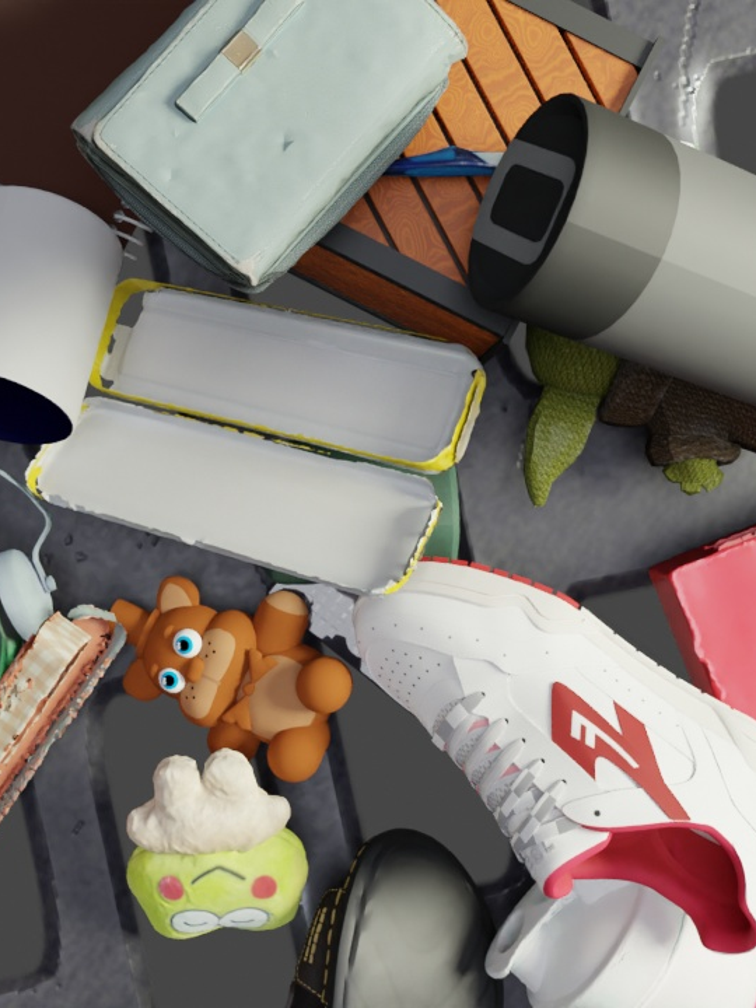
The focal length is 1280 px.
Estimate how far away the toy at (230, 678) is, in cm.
64.1
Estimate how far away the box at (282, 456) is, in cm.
60.7
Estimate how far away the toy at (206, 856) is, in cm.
63.8
